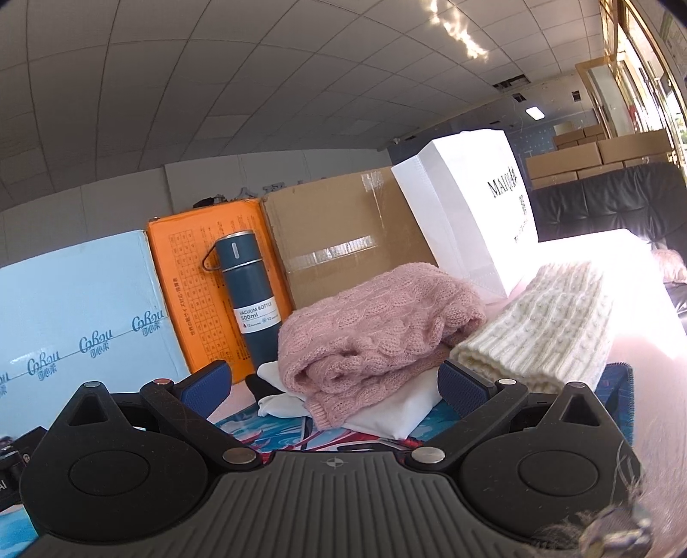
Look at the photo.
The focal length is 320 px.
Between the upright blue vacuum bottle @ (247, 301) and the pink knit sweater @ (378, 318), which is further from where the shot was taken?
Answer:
the upright blue vacuum bottle
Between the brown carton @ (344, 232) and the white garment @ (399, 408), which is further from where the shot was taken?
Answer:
the brown carton
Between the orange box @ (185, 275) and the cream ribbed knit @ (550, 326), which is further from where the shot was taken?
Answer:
the orange box
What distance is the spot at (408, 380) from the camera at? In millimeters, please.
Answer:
269 mm
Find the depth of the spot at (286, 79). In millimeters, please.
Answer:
2636 mm
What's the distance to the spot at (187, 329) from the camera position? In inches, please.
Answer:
17.4 in
